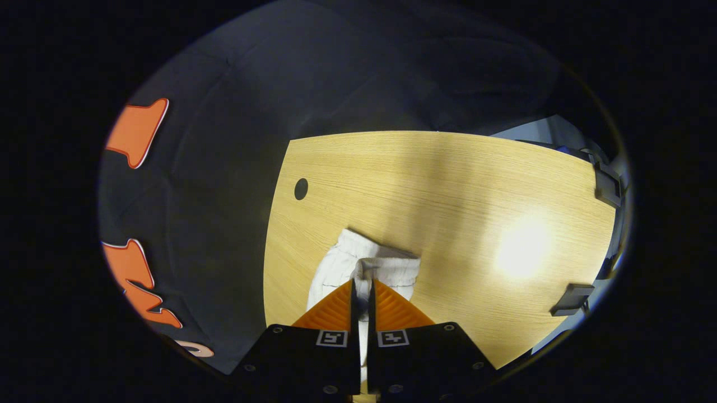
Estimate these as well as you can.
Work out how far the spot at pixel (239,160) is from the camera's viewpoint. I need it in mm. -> About 376 millimetres.
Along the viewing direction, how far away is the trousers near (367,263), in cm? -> Close to 15.6 centimetres.
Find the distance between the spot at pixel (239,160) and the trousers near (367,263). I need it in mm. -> approx 433 millimetres
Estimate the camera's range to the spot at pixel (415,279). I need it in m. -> I'd say 0.200 metres.
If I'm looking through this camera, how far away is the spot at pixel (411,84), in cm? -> Depth: 40.9 centimetres.
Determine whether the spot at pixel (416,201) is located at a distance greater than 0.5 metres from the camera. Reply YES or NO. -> NO
